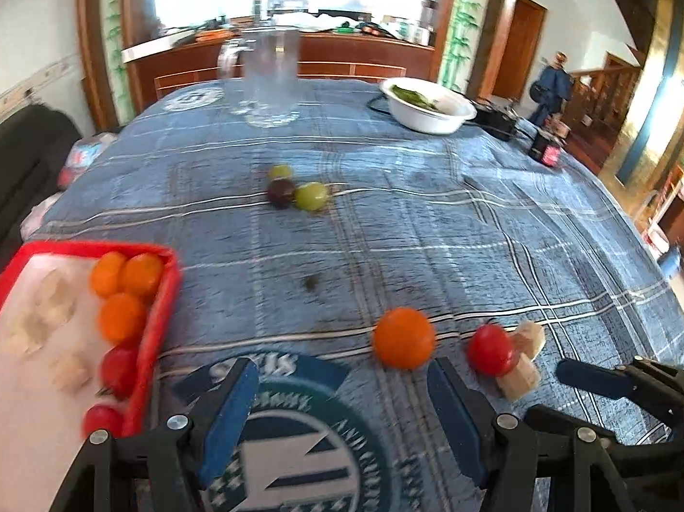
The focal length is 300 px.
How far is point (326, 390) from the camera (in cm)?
16.3
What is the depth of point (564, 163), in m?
0.423
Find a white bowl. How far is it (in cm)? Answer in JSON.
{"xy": [457, 108], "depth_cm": 39.8}
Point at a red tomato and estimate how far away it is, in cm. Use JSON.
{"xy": [492, 354], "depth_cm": 15.9}
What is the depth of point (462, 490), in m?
0.128
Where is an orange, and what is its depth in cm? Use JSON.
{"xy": [403, 334], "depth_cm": 15.9}
